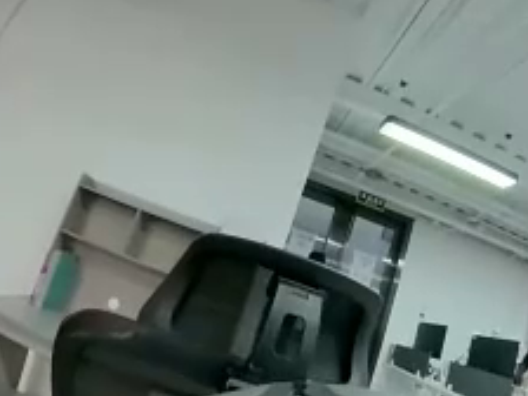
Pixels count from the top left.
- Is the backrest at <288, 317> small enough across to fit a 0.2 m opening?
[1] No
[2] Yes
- 2
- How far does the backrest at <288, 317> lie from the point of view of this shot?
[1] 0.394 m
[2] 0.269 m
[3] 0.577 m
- 1
